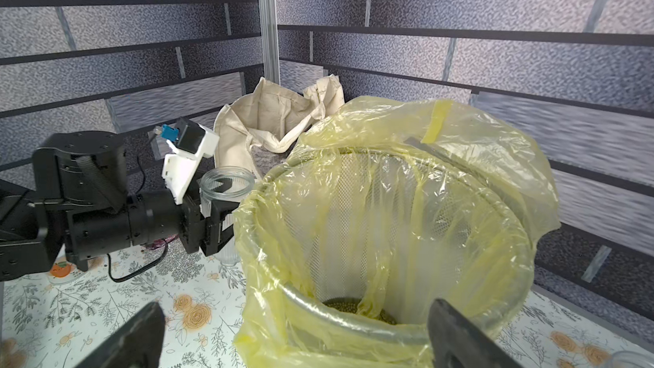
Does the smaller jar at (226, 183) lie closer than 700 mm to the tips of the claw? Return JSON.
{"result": true}

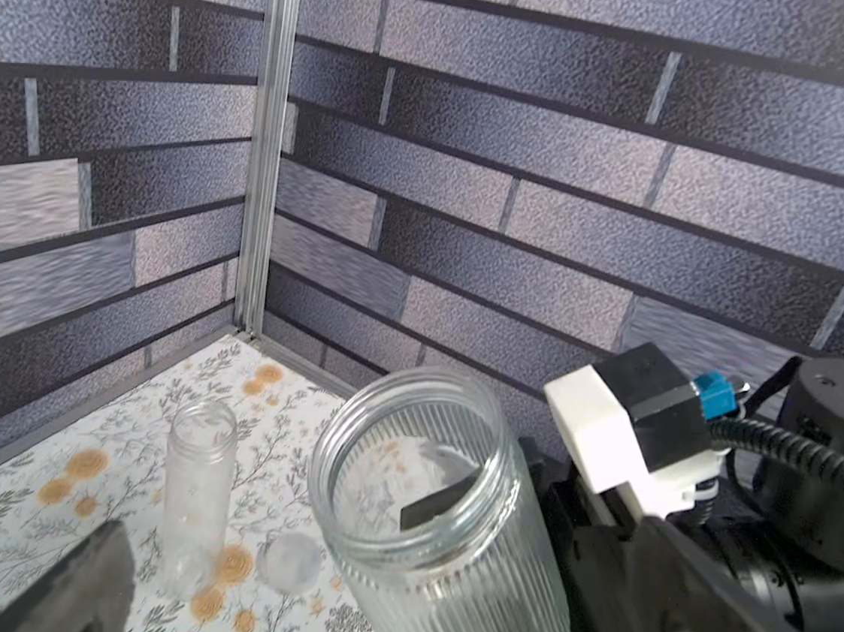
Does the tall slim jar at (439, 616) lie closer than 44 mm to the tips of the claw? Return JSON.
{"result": false}

